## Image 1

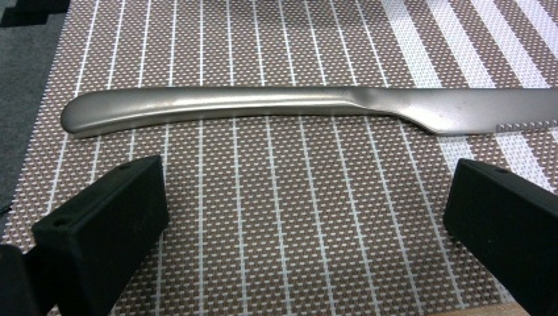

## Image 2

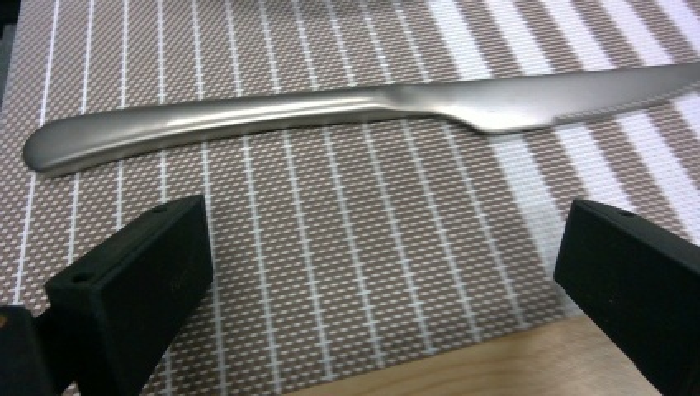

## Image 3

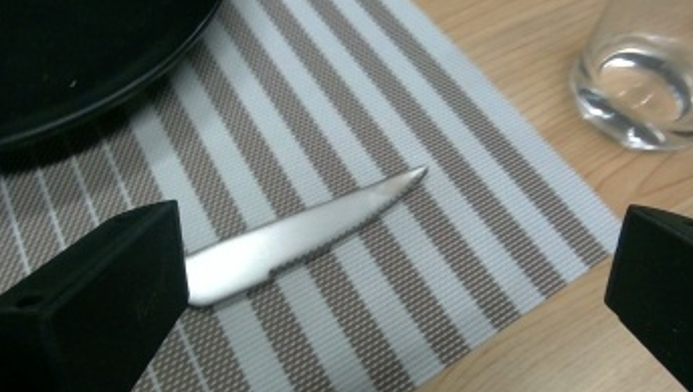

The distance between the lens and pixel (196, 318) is 15 cm.
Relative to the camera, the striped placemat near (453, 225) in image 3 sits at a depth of 17 cm.
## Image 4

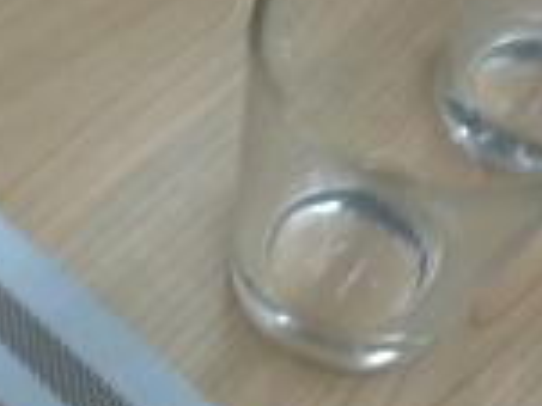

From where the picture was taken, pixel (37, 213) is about 22 cm away.
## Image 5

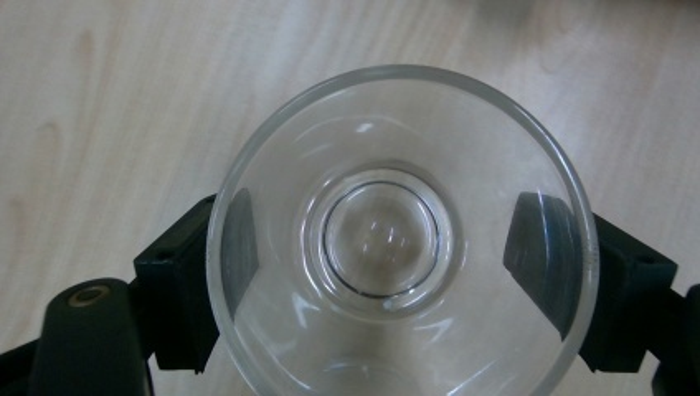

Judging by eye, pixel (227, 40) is 18 cm from the camera.
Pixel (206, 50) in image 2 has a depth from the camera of 13 cm.
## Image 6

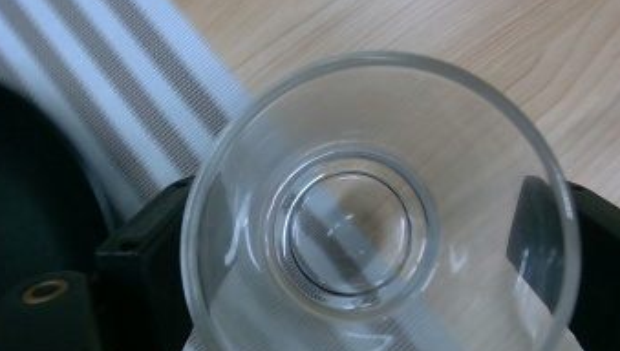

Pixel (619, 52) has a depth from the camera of 17 cm.
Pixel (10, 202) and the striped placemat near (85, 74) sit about 7 cm from each other.
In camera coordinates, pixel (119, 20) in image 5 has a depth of 18 cm.
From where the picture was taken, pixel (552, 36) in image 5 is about 17 cm away.
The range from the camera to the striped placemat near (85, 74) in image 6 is 21 cm.
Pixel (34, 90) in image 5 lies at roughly 18 cm from the camera.
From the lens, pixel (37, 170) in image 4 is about 23 cm away.
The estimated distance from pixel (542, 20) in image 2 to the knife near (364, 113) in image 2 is 8 cm.
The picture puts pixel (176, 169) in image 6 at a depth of 19 cm.
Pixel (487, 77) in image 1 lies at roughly 12 cm from the camera.
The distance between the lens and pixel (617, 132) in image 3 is 19 cm.
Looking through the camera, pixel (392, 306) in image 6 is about 14 cm away.
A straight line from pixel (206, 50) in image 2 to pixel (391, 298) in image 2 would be 11 cm long.
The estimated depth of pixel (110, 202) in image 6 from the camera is 20 cm.
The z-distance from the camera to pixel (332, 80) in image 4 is 22 cm.
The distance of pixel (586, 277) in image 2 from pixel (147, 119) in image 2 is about 12 cm.
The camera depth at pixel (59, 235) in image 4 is 22 cm.
